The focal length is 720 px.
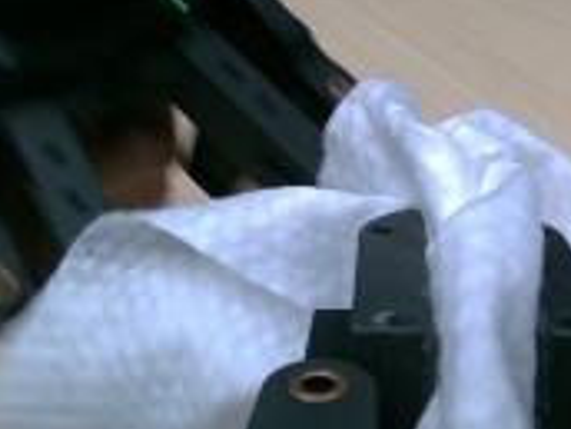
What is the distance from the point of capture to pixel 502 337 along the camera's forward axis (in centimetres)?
7.8

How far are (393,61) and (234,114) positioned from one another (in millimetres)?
321

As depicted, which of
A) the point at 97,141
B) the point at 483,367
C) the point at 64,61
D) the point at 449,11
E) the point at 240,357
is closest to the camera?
the point at 483,367

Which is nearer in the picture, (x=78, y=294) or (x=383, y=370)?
(x=383, y=370)

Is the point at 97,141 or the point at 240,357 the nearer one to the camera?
the point at 240,357

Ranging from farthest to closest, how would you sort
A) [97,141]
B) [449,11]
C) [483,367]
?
[449,11], [97,141], [483,367]

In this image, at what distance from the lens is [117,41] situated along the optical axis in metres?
0.146

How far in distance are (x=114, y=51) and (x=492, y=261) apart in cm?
9.4

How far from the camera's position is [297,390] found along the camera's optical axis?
0.230 feet

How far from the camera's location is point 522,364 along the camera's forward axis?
0.254ft

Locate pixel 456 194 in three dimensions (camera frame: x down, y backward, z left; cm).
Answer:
(-0.3, -9.7, -2.4)

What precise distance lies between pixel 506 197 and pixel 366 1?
0.461 m

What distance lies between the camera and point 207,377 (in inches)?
3.88

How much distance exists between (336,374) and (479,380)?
15 mm

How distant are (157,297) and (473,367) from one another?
0.044 meters

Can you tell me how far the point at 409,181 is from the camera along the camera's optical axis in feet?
0.350

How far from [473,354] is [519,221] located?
23 millimetres

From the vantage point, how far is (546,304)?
0.080m

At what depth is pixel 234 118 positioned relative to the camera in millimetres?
157

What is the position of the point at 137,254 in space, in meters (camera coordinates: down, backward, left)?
(0.005, -0.099, 0.019)

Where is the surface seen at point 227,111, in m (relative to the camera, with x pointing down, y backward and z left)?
(-0.022, -0.156, 0.012)

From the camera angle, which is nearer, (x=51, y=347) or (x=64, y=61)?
(x=51, y=347)

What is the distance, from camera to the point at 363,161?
5.09 inches
